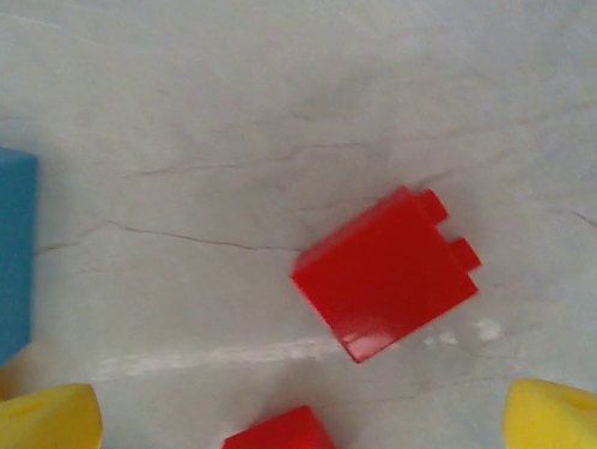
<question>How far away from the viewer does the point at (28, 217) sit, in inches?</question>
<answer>5</answer>
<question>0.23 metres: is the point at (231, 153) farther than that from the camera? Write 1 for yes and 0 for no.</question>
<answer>0</answer>
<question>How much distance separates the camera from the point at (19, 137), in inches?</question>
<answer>5</answer>
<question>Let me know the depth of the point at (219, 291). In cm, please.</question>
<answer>14</answer>
